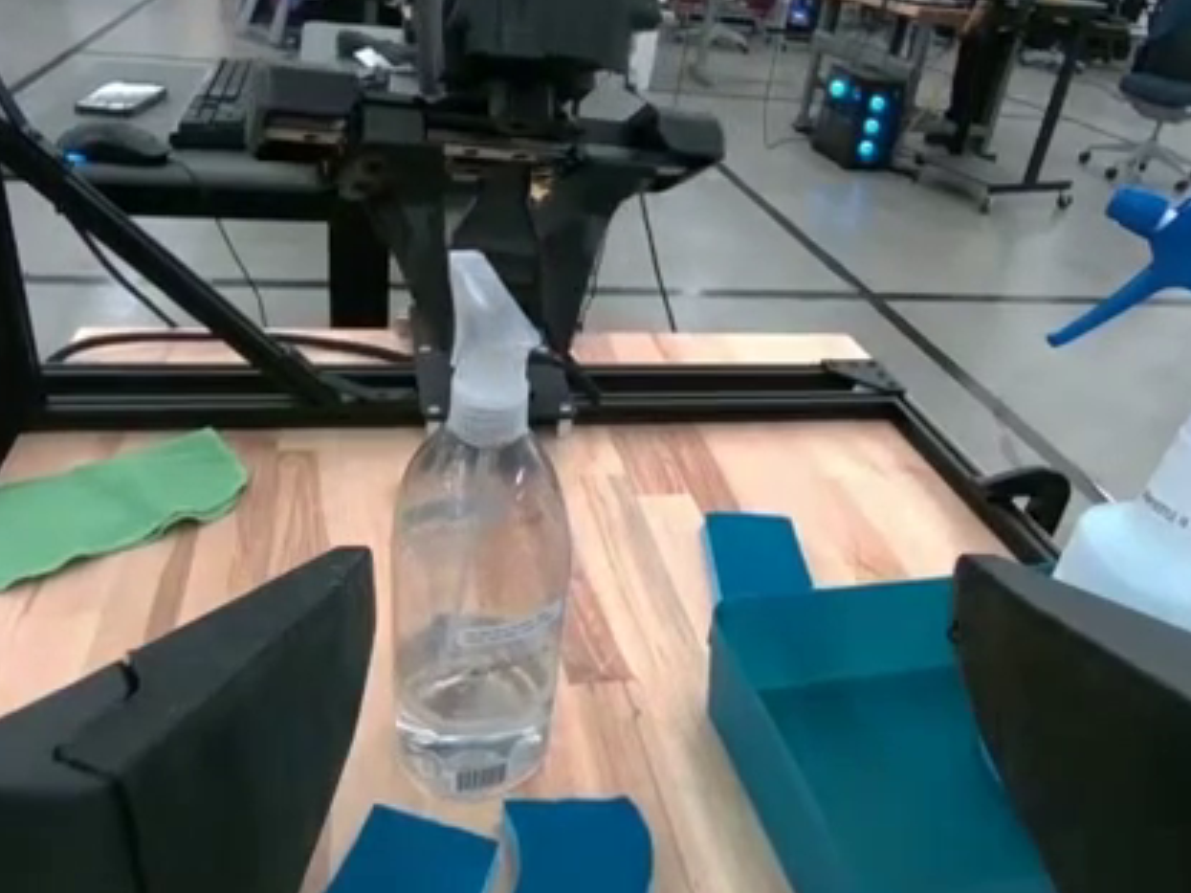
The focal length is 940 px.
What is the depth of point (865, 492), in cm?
75.3
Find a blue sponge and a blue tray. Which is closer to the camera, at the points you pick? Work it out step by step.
Blue sponge: at (584, 837), depth ≈ 44.3 cm
Blue tray: at (839, 699), depth ≈ 55.3 cm
Comparison: 44.3 < 55.3
Closer: blue sponge
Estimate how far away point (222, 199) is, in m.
1.130
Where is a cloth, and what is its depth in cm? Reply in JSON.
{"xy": [1, 535], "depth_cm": 59.8}
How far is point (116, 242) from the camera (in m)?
0.667
